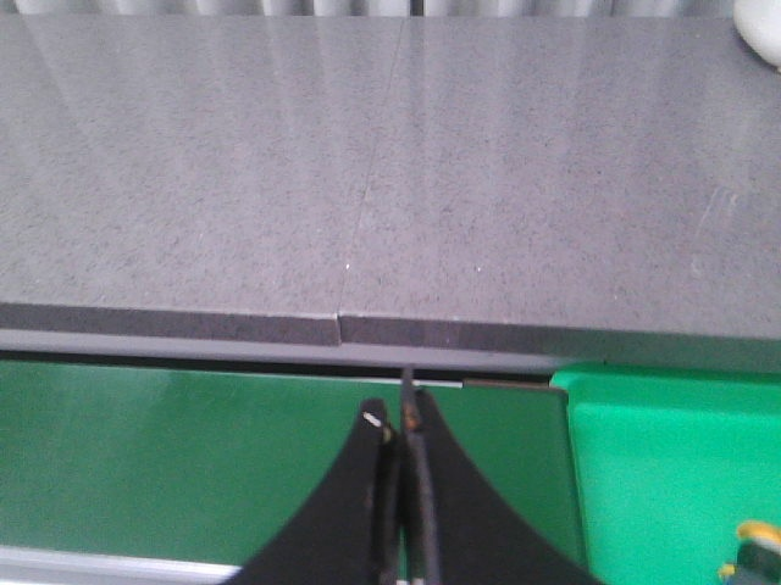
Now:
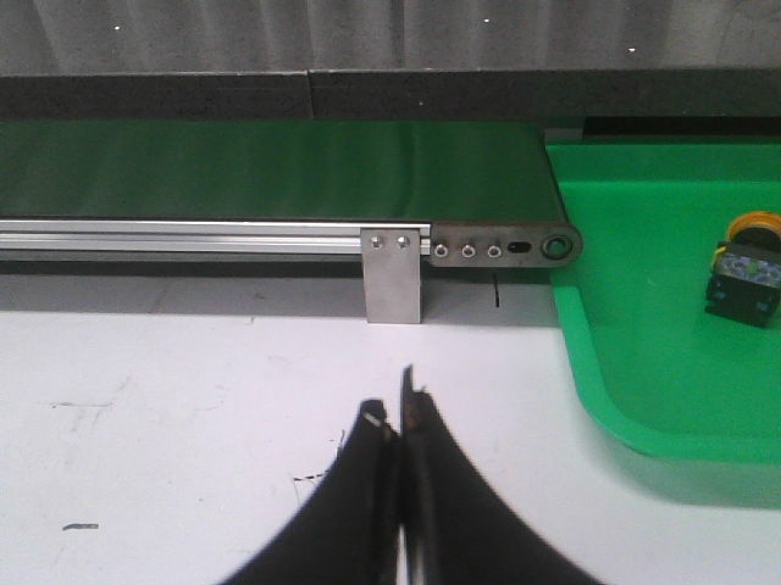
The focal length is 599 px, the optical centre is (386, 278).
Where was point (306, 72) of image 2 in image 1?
[336, 315]
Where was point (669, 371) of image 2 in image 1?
out of view
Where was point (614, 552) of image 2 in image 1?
out of view
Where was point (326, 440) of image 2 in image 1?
out of view
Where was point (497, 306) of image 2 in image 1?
out of view
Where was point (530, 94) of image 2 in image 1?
[556, 343]
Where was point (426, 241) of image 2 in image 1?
out of view
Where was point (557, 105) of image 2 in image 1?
[582, 352]
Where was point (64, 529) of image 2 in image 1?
out of view
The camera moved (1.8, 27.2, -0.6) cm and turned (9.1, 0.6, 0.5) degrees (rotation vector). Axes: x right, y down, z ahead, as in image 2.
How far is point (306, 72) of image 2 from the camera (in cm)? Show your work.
Same point in image 1: (336, 315)
Lens distortion: small
With the camera's turn undone = (336, 315) rotated by (-9.1, -0.6, -0.5) degrees = (329, 413)
Shift in y = 413 - 72 = 341 px
Pixels from centre = 413 - 278 = 135 px
Depth = (focal length * move down - pixels from centre * move ahead) / shift = (599 * 27.2 - 135 * (-0.6)) / 341 = (16292.8 - (-81)) / 341 = 16373.8 / 341 = 48.0 cm
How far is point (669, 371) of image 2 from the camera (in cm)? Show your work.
Same point in image 1: out of view, so can't triangulate
Depth: about 32.7 cm
